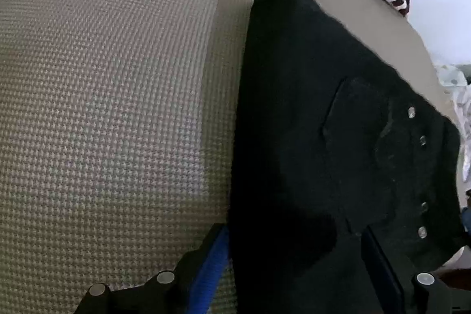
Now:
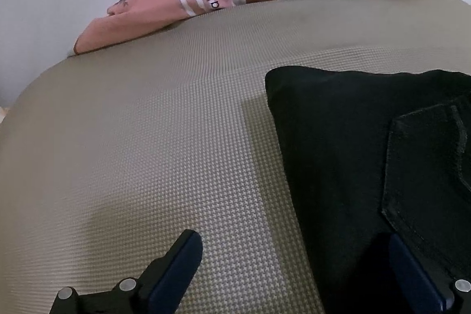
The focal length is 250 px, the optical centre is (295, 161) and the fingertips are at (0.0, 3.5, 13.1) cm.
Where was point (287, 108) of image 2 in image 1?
[278, 14]
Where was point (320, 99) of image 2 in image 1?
[309, 25]
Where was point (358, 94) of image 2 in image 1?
[336, 41]
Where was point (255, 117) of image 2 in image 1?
[229, 5]
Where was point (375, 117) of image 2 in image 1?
[338, 68]
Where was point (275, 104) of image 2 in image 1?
[266, 4]
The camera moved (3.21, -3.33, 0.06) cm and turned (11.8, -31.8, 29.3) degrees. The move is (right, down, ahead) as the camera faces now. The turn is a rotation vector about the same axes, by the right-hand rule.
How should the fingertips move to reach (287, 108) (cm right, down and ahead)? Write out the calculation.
In image 1: (278, 14)
Lens distortion: too large to triangulate
Depth by eye ≈ 15.9 cm
Right of the camera = (x - centre x) × depth / focal length = (287 - 295) × 15.9 / 250 = -0.5 cm
Down from the camera = (y - centre y) × depth / focal length = (108 - 161) × 15.9 / 250 = -3.4 cm
Offset = (right, down, depth) - fingertips = (-0.5, -3.4, 15.9) - (0.0, 3.5, 13.1) = (-0.5, -6.9, 2.8) cm
Between the fingers? no
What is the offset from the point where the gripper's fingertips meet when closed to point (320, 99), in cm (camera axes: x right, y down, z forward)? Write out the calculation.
In image 1: (309, 25)
Lens distortion: too large to triangulate
Depth by eye ≈ 15.8 cm
Right of the camera = (x - centre x) × depth / focal length = (320 - 295) × 15.8 / 250 = 1.6 cm
Down from the camera = (y - centre y) × depth / focal length = (99 - 161) × 15.8 / 250 = -3.9 cm
Offset = (right, down, depth) - fingertips = (1.6, -3.9, 15.8) - (0.0, 3.5, 13.1) = (1.6, -7.4, 2.7) cm
Between the fingers? no
